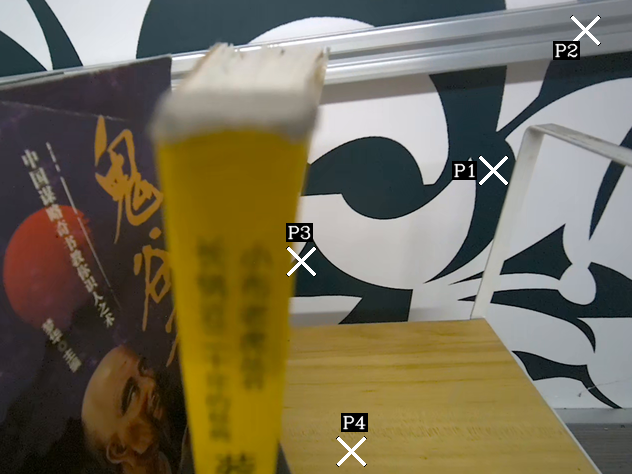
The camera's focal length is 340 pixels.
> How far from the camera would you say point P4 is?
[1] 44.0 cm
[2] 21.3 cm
[2]
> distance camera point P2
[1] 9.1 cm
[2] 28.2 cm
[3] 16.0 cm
[2]
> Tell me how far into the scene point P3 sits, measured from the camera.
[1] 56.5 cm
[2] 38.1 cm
[2]
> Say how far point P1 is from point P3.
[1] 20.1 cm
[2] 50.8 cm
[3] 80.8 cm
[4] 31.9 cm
[1]
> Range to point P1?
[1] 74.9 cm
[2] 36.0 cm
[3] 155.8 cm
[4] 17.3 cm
[2]
